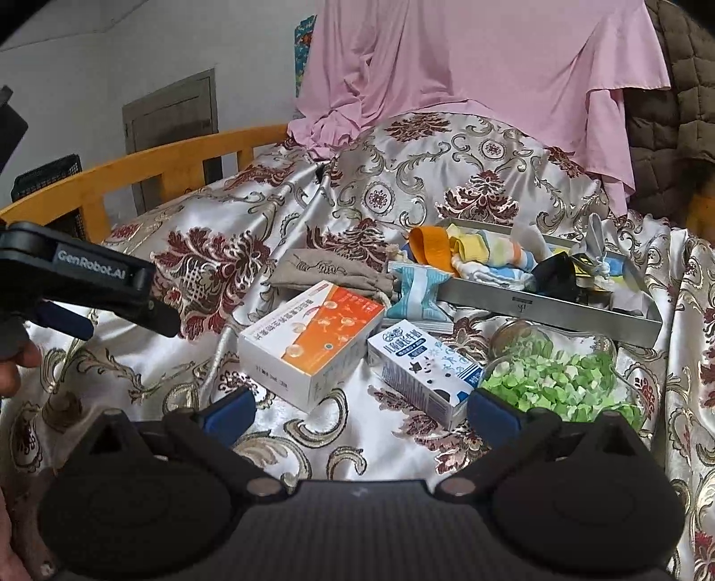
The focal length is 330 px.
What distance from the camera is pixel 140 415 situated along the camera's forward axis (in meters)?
0.225

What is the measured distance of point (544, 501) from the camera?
1.81 inches

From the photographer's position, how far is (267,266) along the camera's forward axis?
383 mm

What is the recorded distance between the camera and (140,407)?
23.2 centimetres

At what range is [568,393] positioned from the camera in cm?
21.5

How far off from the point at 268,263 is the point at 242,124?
132.6cm

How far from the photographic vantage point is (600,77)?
51.1 centimetres

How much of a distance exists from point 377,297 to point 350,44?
1.124m

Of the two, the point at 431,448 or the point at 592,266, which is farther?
the point at 592,266

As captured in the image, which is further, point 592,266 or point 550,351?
point 592,266

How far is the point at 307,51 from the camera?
1029mm

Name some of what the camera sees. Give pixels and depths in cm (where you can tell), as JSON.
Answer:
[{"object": "orange band", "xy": [431, 246]}, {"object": "orange-and-white box", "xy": [313, 344], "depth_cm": 26.8}, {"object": "blue-and-white milk carton", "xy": [424, 366], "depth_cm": 28.5}, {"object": "light blue packet", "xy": [418, 291], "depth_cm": 33.4}, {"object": "grey drawstring pouch", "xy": [331, 272], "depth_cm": 39.3}, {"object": "grey metal tray", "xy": [559, 308], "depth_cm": 32.6}]

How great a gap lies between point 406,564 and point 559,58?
125.4 cm

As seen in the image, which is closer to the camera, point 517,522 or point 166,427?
point 517,522

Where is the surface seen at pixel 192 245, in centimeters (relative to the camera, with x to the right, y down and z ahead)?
(-20.3, -7.8, 35.6)

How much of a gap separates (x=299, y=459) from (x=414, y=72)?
120.3 cm

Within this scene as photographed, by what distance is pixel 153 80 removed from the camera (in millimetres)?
1320

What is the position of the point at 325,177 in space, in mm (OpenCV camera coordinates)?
(-75, -270, 632)
